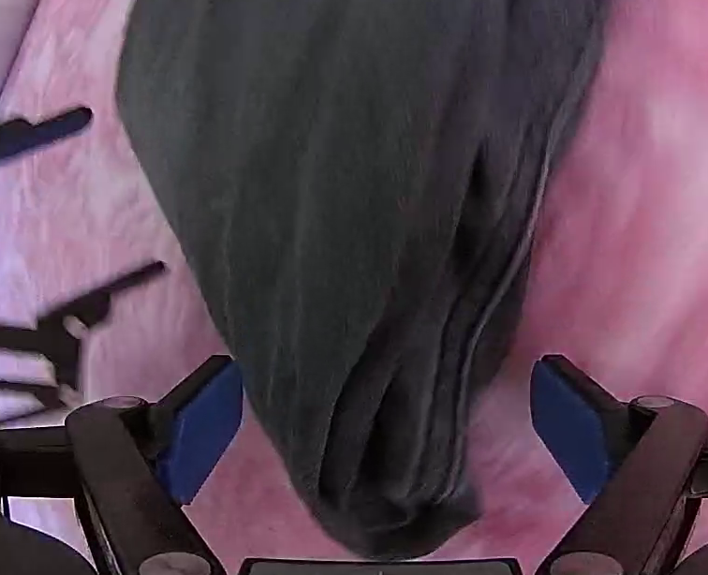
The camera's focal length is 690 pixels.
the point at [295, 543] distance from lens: 9.3 inches
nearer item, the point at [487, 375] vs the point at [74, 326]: the point at [487, 375]
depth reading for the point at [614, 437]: 3.7 inches
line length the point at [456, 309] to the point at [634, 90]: 2.7 inches
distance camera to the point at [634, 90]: 6.0 inches
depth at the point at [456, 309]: 6.5 inches
